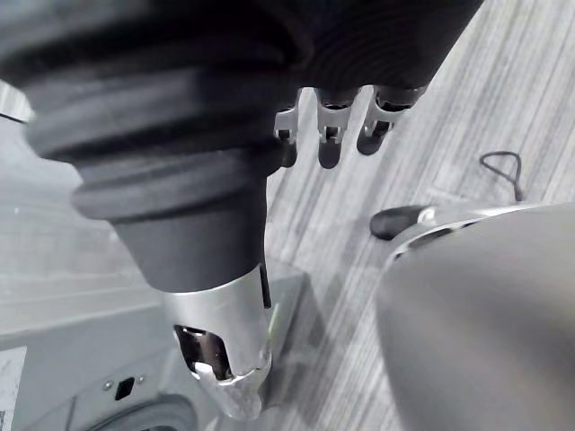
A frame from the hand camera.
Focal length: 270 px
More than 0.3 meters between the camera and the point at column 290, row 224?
Yes.
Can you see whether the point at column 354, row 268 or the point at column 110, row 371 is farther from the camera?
The point at column 354, row 268.
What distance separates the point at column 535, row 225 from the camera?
0.097 meters.
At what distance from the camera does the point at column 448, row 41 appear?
0.075 meters.
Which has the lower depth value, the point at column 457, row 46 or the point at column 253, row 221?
The point at column 253, row 221.
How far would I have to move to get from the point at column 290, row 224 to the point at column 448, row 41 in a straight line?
0.580 meters.
